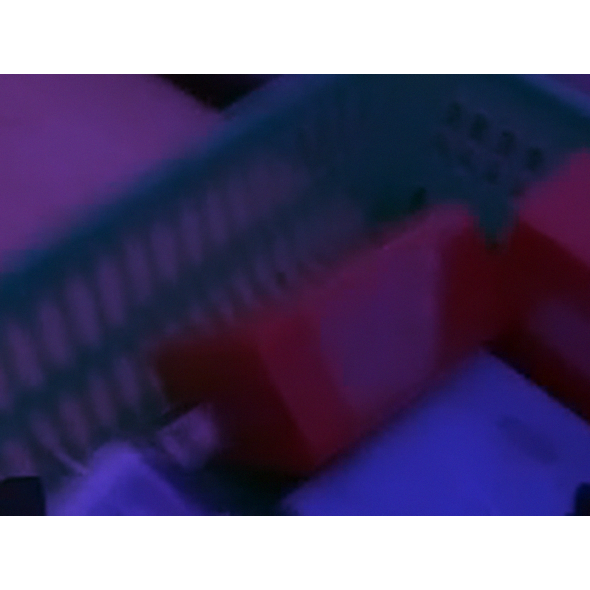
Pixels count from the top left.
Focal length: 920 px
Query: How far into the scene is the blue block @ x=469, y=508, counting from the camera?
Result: The camera is 15.3 centimetres from the blue block @ x=469, y=508.
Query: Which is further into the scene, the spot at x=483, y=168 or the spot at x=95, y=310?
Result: The farther one is the spot at x=483, y=168.
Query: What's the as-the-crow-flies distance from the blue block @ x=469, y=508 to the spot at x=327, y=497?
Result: Approximately 2.4 centimetres.
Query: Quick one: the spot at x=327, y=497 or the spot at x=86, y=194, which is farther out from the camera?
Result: Probably the spot at x=86, y=194.
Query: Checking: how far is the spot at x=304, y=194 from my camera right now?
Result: 19.6 centimetres or so.
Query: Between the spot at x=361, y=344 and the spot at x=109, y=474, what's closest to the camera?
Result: Closer: the spot at x=109, y=474
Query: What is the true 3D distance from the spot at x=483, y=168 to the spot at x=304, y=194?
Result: Around 4.0 centimetres, point to point.
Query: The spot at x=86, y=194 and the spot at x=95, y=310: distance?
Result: Just about 8.6 centimetres.
